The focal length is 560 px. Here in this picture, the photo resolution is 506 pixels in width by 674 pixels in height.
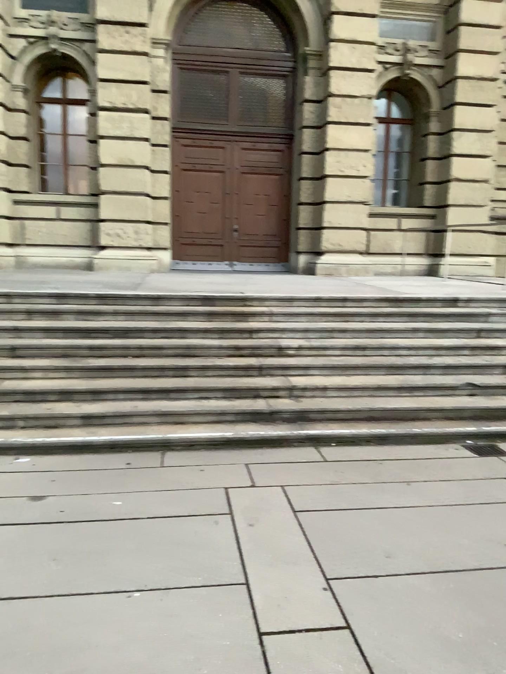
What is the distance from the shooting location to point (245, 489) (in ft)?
12.5

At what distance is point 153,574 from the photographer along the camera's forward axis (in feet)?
9.09

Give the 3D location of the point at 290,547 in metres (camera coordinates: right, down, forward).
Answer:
(0.21, 1.19, 3.05)

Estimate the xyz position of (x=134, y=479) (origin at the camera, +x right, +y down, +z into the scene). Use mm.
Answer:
(-829, 1055, 3943)

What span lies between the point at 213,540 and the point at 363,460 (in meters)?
1.67

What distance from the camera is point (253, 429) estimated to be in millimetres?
4910

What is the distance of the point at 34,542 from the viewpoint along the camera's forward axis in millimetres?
3049

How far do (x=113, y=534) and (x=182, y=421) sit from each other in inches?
72.3

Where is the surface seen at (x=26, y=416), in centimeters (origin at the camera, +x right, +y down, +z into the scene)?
(-193, 74, 478)

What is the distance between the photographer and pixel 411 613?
2508 mm

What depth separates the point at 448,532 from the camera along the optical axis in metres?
3.27

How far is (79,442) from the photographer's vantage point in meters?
4.61

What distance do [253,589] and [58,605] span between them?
886mm

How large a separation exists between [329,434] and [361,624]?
2507mm

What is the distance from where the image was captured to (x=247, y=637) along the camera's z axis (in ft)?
7.66

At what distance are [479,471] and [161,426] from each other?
2.60 metres

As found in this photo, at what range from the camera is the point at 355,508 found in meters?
3.56
